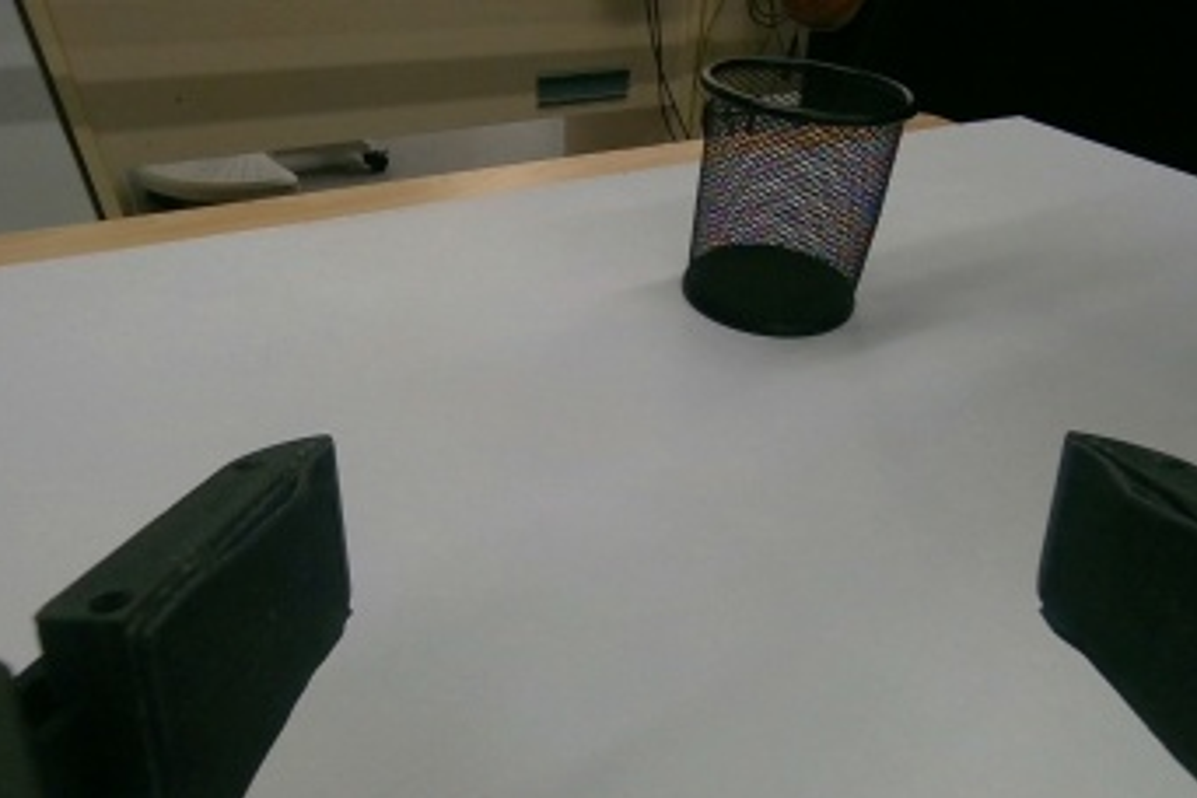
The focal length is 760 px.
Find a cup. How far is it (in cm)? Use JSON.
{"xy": [803, 117], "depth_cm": 28.4}
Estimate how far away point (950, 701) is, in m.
0.195
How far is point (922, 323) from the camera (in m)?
0.354
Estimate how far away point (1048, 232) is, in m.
0.451
